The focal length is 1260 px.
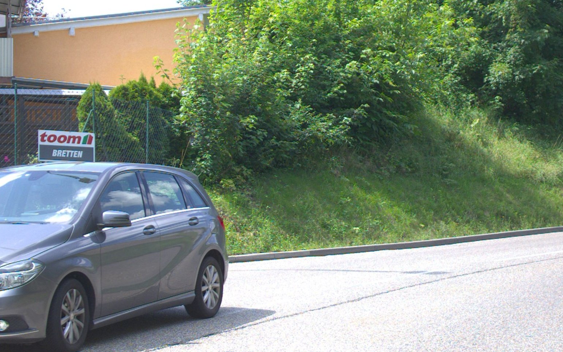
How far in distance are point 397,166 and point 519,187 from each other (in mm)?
4837

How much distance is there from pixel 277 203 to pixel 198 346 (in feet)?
42.7

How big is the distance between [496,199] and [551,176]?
12.4 ft

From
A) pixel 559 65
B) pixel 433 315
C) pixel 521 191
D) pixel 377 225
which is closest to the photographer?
pixel 433 315

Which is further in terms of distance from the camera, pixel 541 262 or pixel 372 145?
pixel 372 145

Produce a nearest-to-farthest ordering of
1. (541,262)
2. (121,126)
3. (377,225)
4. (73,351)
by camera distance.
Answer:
(73,351), (541,262), (121,126), (377,225)

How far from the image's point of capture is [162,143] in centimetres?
2302

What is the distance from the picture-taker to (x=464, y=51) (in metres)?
30.4

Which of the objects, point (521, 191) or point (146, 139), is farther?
point (521, 191)

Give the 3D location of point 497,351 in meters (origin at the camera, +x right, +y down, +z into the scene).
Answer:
(1.76, 1.42, 10.26)

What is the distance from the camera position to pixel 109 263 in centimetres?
1056

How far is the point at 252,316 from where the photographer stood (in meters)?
12.7

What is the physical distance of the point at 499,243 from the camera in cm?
2439

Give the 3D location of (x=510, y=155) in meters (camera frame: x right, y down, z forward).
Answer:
(6.04, -0.55, 33.18)

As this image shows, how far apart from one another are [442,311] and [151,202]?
3.29m

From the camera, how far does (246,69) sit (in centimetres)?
2499

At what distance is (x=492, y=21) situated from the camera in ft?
122

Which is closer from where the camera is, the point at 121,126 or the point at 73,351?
the point at 73,351

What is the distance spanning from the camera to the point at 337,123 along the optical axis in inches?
1039

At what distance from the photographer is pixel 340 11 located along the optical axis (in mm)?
28779

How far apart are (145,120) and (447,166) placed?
390 inches

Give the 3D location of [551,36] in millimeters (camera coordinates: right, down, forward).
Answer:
(7381, -3788, 34436)

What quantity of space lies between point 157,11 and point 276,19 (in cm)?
574
